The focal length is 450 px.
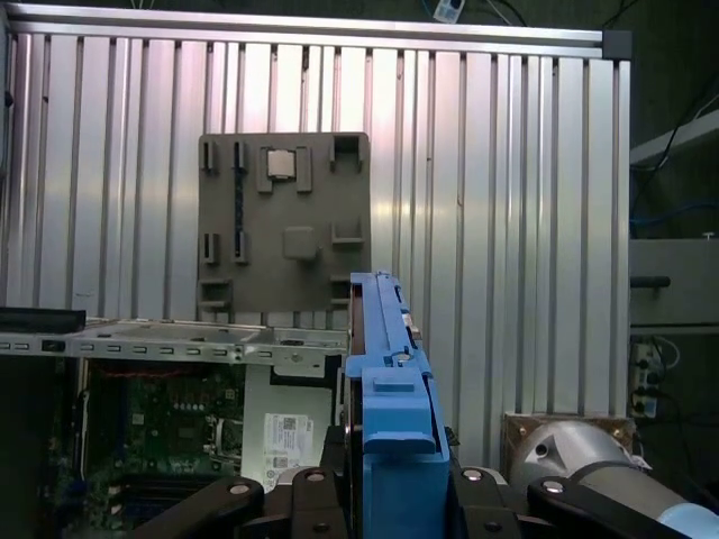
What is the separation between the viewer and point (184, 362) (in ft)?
1.259

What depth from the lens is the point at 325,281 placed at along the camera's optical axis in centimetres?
54.3

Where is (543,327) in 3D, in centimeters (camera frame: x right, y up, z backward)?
(23.4, -6.6, -55.8)

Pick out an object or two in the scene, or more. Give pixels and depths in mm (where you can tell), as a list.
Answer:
- bare slatted table (506,168): 563 mm
- grey fixture (283,225)

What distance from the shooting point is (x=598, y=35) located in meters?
0.570

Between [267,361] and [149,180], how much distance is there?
313mm

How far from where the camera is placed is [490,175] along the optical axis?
22.12 inches

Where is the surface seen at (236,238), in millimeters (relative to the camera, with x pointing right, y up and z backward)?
(-140, 42, -519)

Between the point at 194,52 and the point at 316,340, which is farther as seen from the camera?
the point at 194,52

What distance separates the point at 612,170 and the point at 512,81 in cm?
17.1

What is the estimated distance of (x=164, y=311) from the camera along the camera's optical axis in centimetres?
54.3

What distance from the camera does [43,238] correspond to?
542 millimetres

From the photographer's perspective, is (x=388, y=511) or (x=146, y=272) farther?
(x=146, y=272)

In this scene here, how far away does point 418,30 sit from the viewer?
22.18 inches

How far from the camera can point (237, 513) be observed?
3.93 inches

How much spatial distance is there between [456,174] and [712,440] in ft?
4.886

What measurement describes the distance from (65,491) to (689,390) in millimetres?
1675

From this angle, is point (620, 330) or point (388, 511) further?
point (620, 330)
